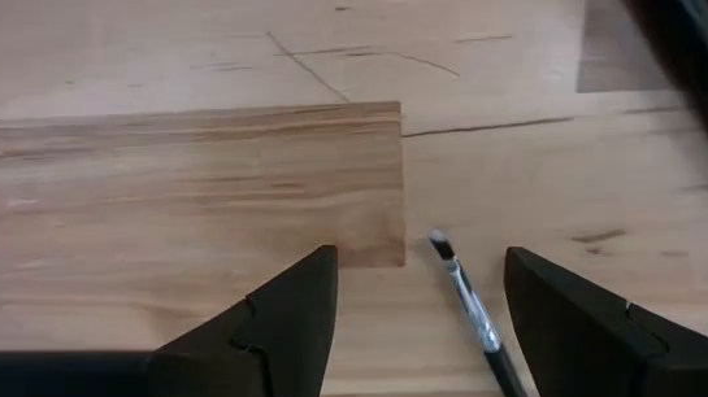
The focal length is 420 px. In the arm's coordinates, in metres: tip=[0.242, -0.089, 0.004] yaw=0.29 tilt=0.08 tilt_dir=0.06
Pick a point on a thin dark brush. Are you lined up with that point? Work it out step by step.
Thin dark brush: pixel (470, 312)
Spot straight below the gripper: (411, 245)
Gap right in the picture: about 0.018 m
Gap up in the picture: about -0.022 m
Picture right, in the arm's axes = (cos(yaw), sin(yaw)) = (cos(0.29), sin(0.29)) = (0.958, 0.286)
Picture up, in the arm's axes = (-sin(yaw), cos(yaw)) = (-0.286, 0.958)
Move = gap right * picture right + gap up * picture up = 0.018 * (0.958, 0.286) + (-0.022) * (-0.286, 0.958) = (0.024, -0.016) m
Goal = tip + move = (0.242, -0.089) + (0.024, -0.016) = (0.266, -0.105) m
Length of the move = sqrt(0.024^2 + (-0.016)^2) = 0.029 m
Lined up (within 0.02 m)? 0.029 >= 0.02, so no
